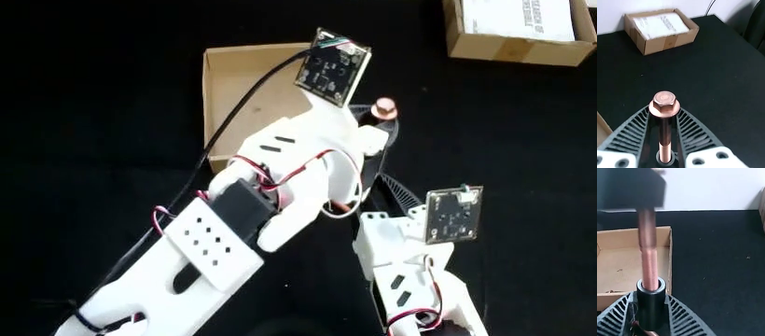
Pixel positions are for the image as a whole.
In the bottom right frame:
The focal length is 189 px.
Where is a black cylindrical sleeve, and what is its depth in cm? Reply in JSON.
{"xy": [649, 311], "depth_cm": 12.5}
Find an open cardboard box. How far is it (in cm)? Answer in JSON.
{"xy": [628, 234], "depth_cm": 39.8}
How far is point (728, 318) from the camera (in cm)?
27.3
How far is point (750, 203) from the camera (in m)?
0.478
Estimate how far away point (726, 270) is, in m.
0.340
